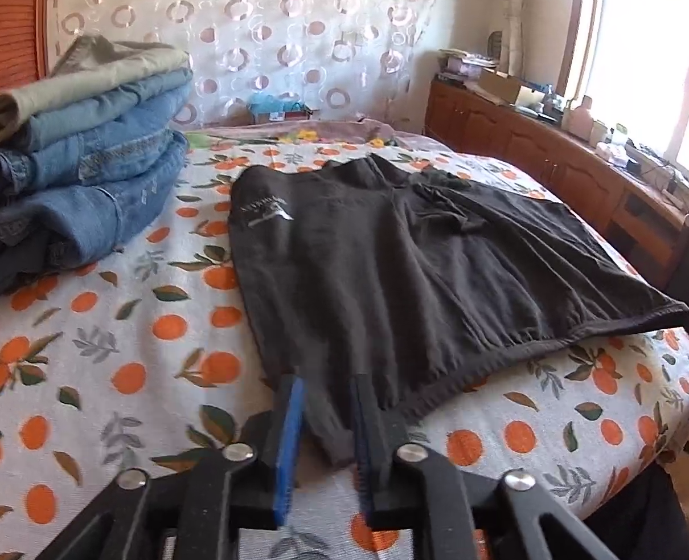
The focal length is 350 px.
Could you work out the distance between point column 365, row 544 and the bedspread seen at column 108, row 352? Tell me briefly.
Around 16.0 centimeters, point to point.
How far away does point column 257, row 100 sit from the point where this was shot? Tell me briefly.
About 177.3 centimeters from the camera.
What is the distance between the camera and the bedspread seen at column 108, row 352? Tell me briefly.
Estimated at 15.7 centimeters.
So how far away from us is point column 217, row 224 in this picture? Tell me briefly.
About 26.7 centimeters from the camera.
What depth would a depth sensor at the camera report for point column 590, row 487? Tell me briefly.
Somewhere near 12.9 centimeters.
Give me the depth of point column 365, row 544. Tell me briefly.
Its depth is about 10.9 centimeters.
How far are point column 201, row 237 and point column 590, row 487 from each other? Tell me briefly.
Estimated: 30.6 centimeters.
For this image, is the camera closer to point column 321, row 84 or not, when compared with point column 573, row 268? Answer yes or no.
no
